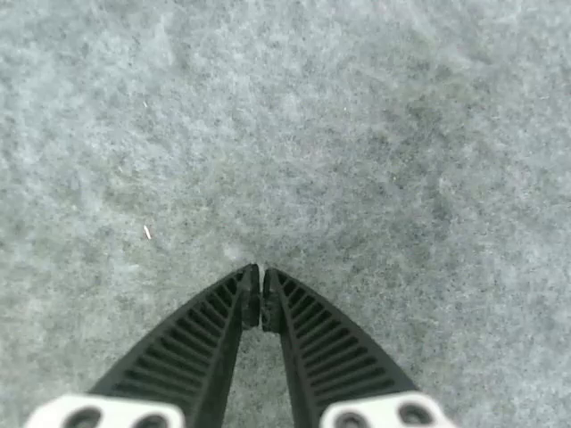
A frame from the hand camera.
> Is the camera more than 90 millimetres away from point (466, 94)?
Yes
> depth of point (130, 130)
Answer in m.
Approximately 0.132 metres.
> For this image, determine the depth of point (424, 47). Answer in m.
The camera is 0.152 metres from point (424, 47).
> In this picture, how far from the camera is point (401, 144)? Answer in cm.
Depth: 14.8 centimetres.
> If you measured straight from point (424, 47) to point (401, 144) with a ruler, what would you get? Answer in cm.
Straight line: 3.8 centimetres.
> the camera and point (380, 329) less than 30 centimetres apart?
Yes
